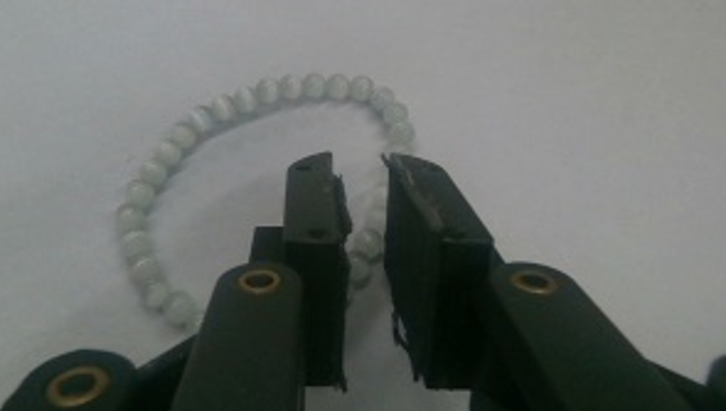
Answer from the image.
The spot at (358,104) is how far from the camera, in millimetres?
132

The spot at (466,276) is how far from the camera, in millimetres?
76

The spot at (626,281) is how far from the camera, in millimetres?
119

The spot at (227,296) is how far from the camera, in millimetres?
67

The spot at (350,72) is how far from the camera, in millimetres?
137

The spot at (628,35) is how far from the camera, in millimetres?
158

